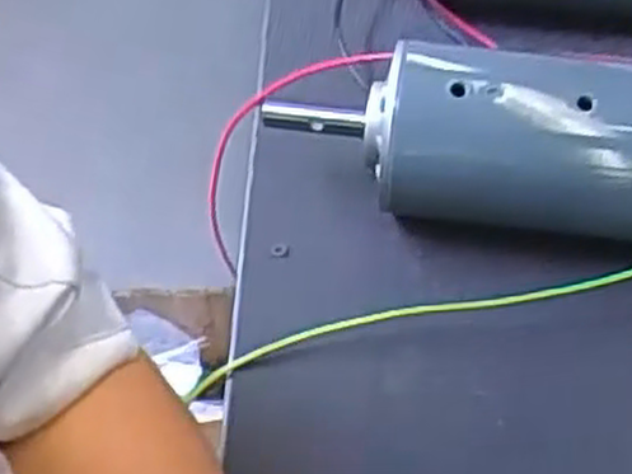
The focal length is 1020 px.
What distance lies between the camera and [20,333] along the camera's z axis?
268 millimetres

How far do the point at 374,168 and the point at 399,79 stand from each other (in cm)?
4.6

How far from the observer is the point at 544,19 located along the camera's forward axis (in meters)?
0.515

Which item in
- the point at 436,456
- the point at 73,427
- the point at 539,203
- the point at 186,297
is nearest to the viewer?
the point at 73,427

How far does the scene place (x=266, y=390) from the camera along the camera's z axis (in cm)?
40.2

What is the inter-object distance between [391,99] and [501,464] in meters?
0.148

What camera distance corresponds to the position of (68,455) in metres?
0.285

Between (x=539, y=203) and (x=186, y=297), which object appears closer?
(x=539, y=203)

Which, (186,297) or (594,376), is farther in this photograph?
(186,297)

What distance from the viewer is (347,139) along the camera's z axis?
431 mm

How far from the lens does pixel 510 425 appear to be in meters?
0.381

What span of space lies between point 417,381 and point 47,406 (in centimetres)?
15.8

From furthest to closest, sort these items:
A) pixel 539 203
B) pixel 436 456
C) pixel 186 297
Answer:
1. pixel 186 297
2. pixel 539 203
3. pixel 436 456

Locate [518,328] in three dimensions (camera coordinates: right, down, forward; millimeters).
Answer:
(83, 38, 413)

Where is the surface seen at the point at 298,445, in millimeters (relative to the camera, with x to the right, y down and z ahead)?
(-6, 78, 384)

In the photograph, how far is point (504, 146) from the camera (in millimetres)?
404

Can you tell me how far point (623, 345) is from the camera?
405mm

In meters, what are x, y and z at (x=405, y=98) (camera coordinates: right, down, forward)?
(0.035, -0.055, 0.403)

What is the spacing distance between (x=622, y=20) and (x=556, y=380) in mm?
208

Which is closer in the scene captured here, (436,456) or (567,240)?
(436,456)

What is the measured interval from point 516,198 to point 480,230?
23 mm

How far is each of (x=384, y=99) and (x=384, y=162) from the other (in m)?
0.028

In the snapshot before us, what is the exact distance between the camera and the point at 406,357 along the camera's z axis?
40.6 cm
